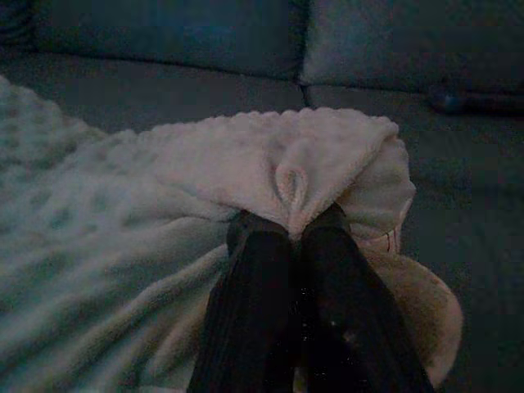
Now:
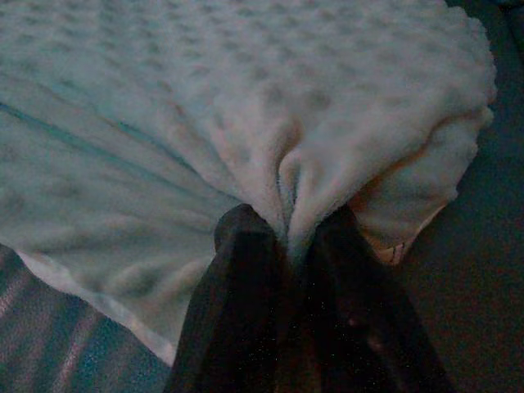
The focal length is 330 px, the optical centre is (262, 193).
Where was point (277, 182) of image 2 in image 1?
moved
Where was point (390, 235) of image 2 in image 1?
on the gripper
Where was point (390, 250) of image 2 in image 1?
on the gripper
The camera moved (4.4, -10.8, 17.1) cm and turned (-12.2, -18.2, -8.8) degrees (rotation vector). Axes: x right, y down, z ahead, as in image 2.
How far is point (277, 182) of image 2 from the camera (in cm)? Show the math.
Match in image 1: it moved, so can't triangulate
Depth ≈ 8.6 cm
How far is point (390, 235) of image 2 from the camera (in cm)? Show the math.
Match in image 1: it moves with the camera, so can't triangulate
Depth ≈ 10.8 cm
